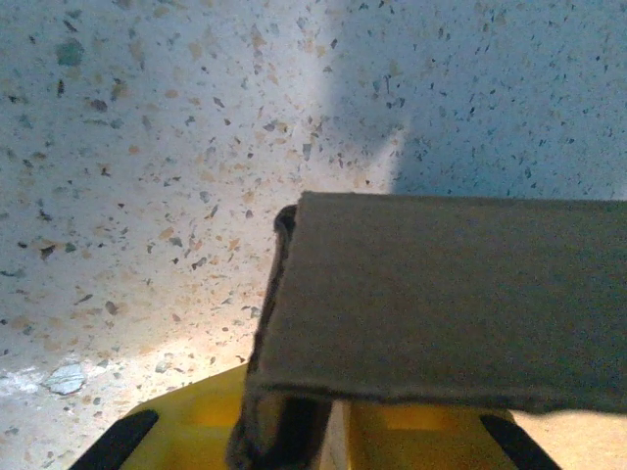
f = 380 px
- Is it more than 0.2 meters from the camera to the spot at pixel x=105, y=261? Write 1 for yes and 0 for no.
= 0
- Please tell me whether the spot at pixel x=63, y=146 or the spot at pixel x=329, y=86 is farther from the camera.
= spot at pixel x=329, y=86
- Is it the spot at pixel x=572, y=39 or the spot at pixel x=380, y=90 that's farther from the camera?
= spot at pixel x=572, y=39
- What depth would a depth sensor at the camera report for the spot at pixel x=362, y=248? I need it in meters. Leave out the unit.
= 0.07
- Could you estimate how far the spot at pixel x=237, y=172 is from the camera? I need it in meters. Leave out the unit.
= 0.09
